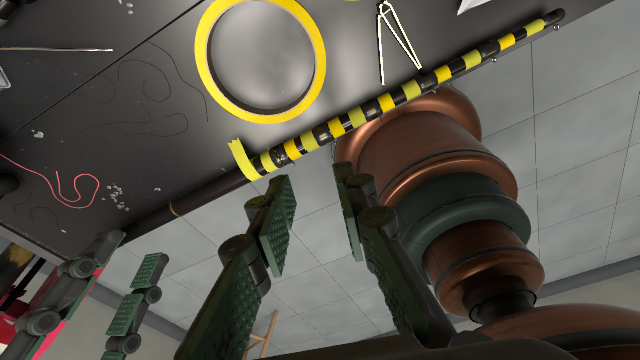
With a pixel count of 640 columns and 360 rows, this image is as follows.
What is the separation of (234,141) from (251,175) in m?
0.033

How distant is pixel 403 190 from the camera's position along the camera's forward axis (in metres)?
0.662

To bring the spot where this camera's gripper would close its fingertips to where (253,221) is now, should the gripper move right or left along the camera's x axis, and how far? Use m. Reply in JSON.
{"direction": "left", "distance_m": 0.029}

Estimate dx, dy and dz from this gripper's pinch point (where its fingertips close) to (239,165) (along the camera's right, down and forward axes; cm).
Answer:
(-6.6, -2.4, 6.8)

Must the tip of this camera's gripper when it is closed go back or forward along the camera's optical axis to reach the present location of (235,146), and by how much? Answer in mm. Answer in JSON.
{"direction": "forward", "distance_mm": 67}

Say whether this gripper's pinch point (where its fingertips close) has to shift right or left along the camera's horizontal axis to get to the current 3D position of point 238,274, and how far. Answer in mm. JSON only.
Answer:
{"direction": "left", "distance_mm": 26}

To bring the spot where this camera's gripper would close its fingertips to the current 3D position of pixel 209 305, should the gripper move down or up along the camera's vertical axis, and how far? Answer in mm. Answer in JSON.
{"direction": "down", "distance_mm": 28}

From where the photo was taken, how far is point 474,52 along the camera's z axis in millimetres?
202

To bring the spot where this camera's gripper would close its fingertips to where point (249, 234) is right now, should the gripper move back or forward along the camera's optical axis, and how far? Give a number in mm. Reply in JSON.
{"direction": "back", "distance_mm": 50}

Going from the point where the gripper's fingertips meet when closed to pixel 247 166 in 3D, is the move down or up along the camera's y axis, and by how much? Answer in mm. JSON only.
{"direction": "up", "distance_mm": 23}

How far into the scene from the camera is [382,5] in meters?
0.182

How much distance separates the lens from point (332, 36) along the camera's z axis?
199 mm

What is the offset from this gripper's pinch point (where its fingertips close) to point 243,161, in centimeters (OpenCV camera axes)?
(-6.2, -2.7, 6.7)

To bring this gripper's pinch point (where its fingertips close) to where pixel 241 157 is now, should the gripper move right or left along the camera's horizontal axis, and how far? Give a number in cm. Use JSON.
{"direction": "left", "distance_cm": 6.4}

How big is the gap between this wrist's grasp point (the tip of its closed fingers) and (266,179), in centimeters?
104.0

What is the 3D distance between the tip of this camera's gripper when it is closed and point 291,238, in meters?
1.287

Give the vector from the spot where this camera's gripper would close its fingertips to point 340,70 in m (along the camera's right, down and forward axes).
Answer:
(0.020, -0.096, 0.044)

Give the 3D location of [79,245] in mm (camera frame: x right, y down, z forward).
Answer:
(-267, 73, 305)
